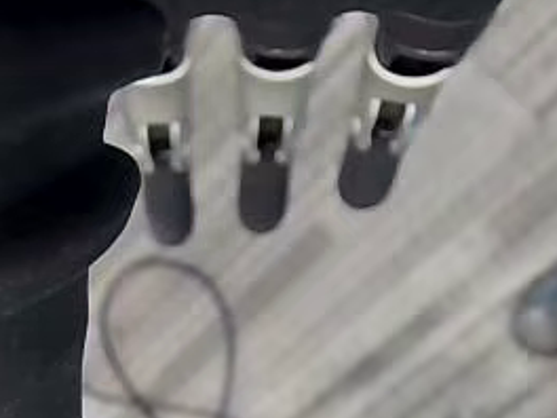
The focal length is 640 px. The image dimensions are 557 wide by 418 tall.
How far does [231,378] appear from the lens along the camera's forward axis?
0.599 meters

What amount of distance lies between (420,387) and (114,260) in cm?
32.2

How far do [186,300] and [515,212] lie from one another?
0.306 metres

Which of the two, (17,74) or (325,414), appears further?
(325,414)

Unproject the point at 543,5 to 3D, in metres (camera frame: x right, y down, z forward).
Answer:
(0.209, -0.159, 0.551)

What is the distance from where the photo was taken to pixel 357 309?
57.1 centimetres

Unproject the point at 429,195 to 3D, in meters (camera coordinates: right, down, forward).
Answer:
(0.128, -0.011, 0.563)

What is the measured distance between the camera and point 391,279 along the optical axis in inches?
22.27

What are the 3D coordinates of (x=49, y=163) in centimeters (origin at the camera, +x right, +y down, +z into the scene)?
(-2.2, -0.4, 6.0)

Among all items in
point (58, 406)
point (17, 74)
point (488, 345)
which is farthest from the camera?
point (488, 345)

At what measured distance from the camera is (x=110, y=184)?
2.67 inches

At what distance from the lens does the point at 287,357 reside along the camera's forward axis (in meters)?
0.585

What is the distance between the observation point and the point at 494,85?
556 millimetres

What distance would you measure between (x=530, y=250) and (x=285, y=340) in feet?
0.731

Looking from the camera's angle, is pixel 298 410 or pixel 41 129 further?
pixel 298 410

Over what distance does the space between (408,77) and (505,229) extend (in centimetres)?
42.9

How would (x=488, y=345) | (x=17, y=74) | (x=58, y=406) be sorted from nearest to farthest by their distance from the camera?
(x=17, y=74) → (x=58, y=406) → (x=488, y=345)

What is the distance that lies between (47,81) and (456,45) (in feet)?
0.330

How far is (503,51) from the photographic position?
21.90 inches

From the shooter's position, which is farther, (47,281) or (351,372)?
(351,372)

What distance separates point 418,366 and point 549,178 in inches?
7.35

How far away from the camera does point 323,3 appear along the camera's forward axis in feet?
0.362

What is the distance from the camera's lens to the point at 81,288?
2.90 inches
